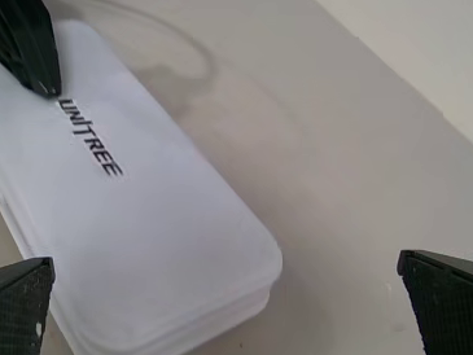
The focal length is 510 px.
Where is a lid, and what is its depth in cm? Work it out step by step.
Location: (106, 188)
Opposite edges: (8, 219), (179, 129)
Apparent span = √((179 − 8)² + (219 − 129)²) = 193 px
Real span ≈ 9.0 cm
Depth = focal length × real span ÷ apparent span = 510 × 9.0 ÷ 193 = 23.8 cm
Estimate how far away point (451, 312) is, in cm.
8.4
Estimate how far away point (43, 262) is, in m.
0.099
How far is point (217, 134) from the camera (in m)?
0.291
